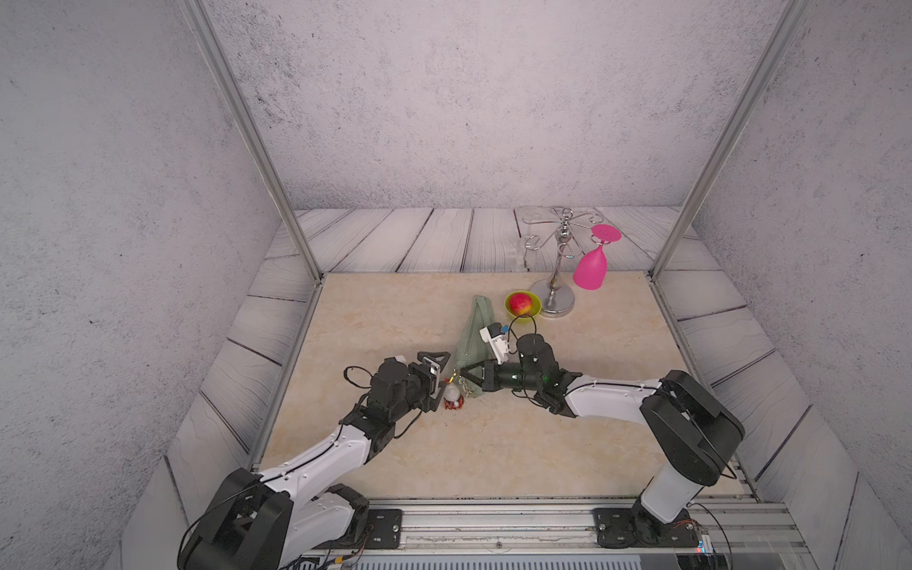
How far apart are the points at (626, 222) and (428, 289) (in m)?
0.666
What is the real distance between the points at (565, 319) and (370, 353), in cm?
59.9
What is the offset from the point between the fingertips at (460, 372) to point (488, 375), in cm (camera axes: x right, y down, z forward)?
6.3, -0.3, -5.1
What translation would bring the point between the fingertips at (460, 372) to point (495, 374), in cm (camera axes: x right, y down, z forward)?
7.7, -0.9, -7.1
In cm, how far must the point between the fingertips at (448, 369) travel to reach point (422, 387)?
11.0
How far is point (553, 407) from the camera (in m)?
0.676
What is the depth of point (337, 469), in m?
0.541
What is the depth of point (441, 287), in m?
1.210
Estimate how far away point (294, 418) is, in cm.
91.6
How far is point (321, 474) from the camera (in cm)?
50.3
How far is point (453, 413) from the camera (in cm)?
91.6
